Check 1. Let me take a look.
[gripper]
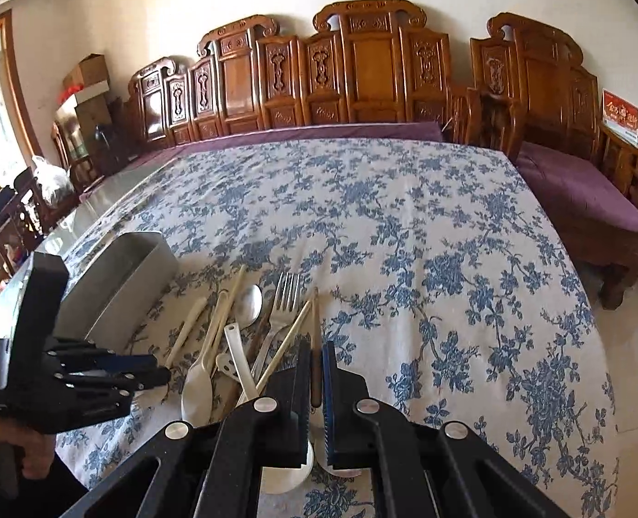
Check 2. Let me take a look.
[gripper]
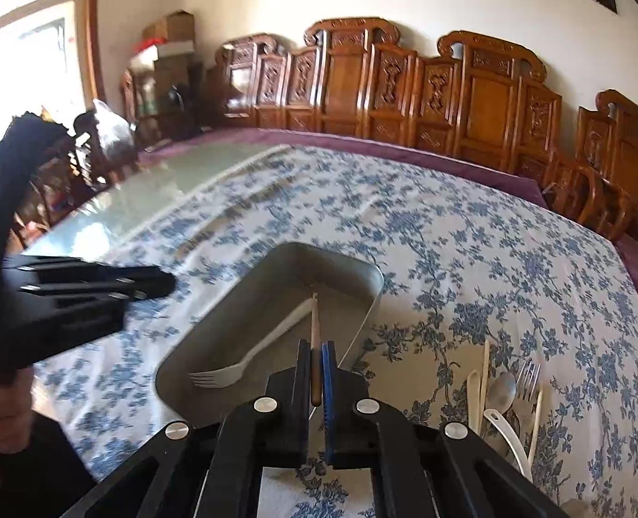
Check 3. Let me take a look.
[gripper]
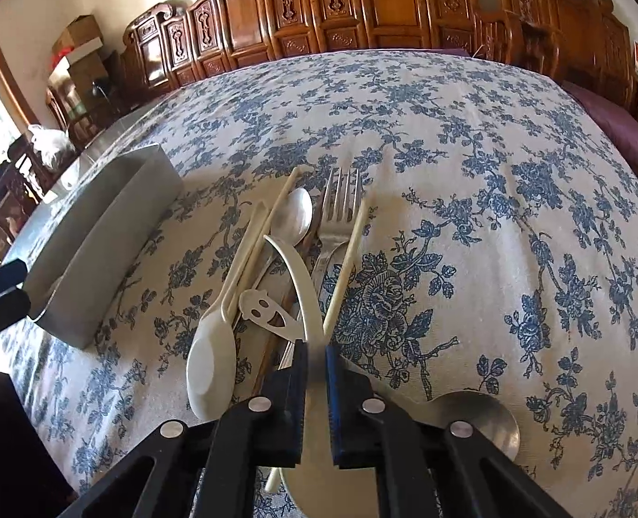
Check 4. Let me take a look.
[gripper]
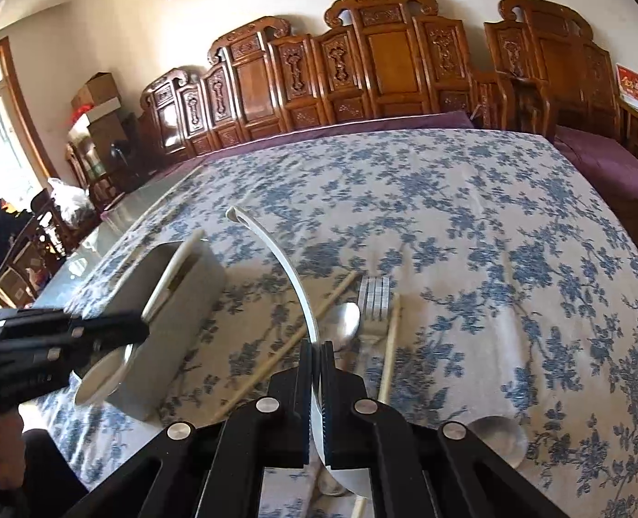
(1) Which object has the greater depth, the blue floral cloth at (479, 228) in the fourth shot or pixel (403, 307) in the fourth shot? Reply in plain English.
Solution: Of the blue floral cloth at (479, 228) in the fourth shot and pixel (403, 307) in the fourth shot, the more remote from the camera is the blue floral cloth at (479, 228) in the fourth shot.
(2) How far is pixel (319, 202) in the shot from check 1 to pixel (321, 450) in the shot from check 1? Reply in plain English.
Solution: The distance separating pixel (319, 202) in the shot from check 1 and pixel (321, 450) in the shot from check 1 is roughly 34.8 cm.
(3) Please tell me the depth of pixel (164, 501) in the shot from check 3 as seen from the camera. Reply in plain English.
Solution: Relative to the camera, pixel (164, 501) in the shot from check 3 sits at a depth of 3.8 cm.
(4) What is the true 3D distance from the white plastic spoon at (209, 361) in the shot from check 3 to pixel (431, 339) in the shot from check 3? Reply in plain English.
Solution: distance from the white plastic spoon at (209, 361) in the shot from check 3 to pixel (431, 339) in the shot from check 3 is roughly 11.3 cm
